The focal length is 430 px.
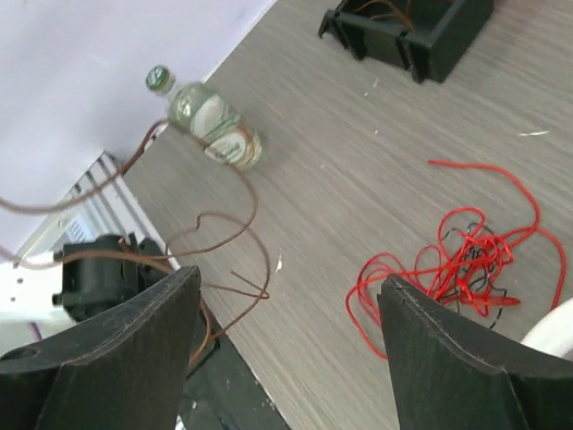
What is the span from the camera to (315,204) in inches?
19.31

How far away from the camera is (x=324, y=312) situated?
1.444 ft

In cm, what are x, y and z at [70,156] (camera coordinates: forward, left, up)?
(68.8, 34.5, 9.4)

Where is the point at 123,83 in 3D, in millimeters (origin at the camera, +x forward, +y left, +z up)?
(662, 249, 202)

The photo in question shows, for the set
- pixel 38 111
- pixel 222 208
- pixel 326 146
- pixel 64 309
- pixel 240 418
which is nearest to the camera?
pixel 64 309

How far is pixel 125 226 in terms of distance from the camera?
0.626m

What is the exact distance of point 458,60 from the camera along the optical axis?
46.5 cm

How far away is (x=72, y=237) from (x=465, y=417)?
2.316ft

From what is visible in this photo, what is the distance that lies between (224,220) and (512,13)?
0.402m

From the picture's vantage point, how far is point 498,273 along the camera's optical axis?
1.230 feet

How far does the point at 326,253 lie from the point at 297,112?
19.5 cm

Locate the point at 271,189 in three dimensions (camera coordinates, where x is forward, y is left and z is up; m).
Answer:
(0.527, 0.018, 0.030)

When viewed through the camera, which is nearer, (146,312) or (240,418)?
(146,312)

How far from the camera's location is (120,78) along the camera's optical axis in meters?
0.657

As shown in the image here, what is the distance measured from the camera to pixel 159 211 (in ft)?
1.988

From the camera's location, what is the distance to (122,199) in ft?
2.139

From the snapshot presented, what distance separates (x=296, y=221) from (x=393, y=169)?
12.3cm

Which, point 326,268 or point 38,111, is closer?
point 326,268

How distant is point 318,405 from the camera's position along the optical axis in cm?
41.0

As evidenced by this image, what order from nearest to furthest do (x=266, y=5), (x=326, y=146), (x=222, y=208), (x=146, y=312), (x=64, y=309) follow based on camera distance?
(x=146, y=312) → (x=64, y=309) → (x=326, y=146) → (x=222, y=208) → (x=266, y=5)

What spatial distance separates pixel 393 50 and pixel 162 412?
44.0cm

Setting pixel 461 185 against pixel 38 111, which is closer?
pixel 461 185

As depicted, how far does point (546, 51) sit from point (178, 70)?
520 mm
